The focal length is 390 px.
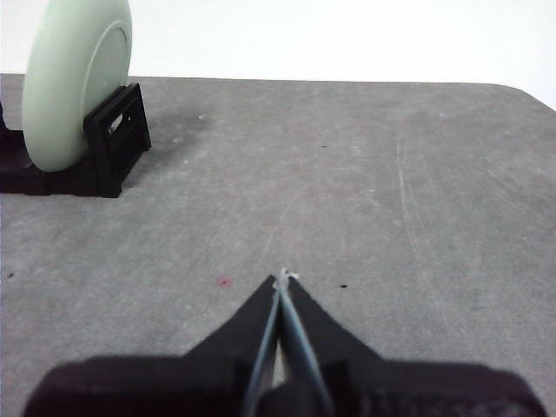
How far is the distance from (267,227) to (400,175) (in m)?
0.171

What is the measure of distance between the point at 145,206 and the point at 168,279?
107 mm

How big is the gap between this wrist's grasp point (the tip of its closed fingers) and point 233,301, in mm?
162

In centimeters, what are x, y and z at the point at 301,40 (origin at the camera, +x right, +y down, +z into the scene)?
(2.9, -28.9, 67.9)

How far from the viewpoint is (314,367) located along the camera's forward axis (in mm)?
78

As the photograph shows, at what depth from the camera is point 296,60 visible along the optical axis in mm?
697

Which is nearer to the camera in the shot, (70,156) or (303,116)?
(70,156)

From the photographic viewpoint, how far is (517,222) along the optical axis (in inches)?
14.07

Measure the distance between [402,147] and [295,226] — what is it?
215mm

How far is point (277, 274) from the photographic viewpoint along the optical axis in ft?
0.972

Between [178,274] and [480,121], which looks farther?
[480,121]

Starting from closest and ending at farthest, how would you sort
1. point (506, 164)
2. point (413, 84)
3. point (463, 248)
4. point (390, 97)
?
point (463, 248), point (506, 164), point (390, 97), point (413, 84)

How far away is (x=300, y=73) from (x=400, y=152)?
31.2 centimetres

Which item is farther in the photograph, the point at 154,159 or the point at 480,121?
the point at 480,121

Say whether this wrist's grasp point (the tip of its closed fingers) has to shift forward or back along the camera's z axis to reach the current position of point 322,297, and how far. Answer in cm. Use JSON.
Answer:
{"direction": "forward", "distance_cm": 15.7}

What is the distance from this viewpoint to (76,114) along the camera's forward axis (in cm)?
33.1

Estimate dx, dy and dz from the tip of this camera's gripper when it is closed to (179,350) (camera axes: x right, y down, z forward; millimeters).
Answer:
(-66, 59, 119)

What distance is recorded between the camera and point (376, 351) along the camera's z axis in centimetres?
24.5

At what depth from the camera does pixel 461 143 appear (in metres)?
0.497

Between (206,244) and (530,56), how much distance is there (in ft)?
2.209

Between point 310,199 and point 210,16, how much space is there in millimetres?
442

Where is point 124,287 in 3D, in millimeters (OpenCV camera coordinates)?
(-116, 58, 286)

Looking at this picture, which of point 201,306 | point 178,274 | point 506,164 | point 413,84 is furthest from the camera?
point 413,84

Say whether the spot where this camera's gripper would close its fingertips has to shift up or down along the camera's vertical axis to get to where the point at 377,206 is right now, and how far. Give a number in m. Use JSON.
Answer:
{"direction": "up", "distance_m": 0.031}

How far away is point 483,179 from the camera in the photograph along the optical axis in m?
0.423

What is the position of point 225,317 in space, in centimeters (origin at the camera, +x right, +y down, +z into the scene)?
(-4.0, 7.5, 26.5)

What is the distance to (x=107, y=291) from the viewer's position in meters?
0.282
